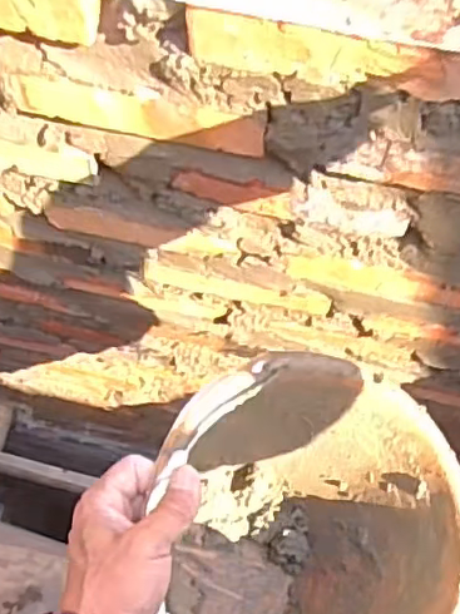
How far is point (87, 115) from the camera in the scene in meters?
0.55

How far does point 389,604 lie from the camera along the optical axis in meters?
0.54

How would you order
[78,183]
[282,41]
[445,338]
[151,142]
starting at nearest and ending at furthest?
[282,41]
[151,142]
[78,183]
[445,338]

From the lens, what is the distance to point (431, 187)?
523 mm

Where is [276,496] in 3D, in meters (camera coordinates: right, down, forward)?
(0.042, 0.173, 0.644)

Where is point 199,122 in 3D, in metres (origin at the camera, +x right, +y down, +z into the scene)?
(-0.021, -0.123, 0.518)

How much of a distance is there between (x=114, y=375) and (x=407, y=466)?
2.011ft

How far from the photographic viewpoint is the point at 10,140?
59.4 centimetres

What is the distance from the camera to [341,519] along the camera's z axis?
613 mm

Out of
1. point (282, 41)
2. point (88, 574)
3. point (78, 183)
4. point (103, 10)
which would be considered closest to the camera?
point (88, 574)

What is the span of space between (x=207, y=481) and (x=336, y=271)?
8.58 inches

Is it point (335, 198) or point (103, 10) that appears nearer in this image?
point (103, 10)

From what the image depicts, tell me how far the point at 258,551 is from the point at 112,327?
0.37m

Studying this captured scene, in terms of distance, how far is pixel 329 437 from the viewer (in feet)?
1.96

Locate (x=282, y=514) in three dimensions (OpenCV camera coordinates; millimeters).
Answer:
(47, 187, 638)

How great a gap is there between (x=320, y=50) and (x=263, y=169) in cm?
12.5

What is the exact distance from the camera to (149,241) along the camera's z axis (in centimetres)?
69.1

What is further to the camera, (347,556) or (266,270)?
(266,270)

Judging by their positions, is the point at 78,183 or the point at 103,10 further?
the point at 78,183

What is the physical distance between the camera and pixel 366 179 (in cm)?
53.8

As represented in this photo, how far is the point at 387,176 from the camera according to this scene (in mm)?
526

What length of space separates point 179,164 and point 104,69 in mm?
99

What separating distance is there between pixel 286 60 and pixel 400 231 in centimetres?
18.4
